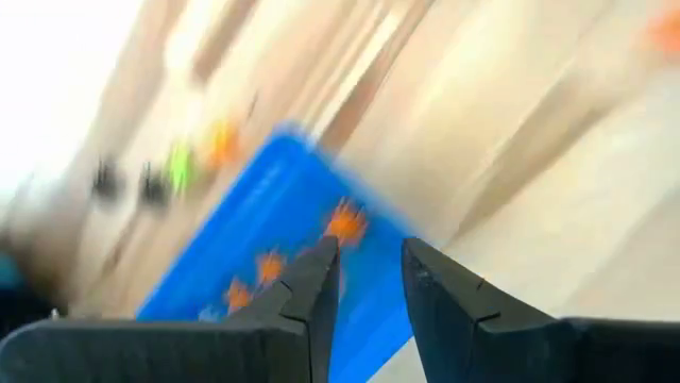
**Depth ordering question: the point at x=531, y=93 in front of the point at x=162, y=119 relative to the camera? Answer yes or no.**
yes

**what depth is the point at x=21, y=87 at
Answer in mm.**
275

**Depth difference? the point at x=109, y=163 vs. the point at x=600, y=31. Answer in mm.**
81

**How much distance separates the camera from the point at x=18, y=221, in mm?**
286

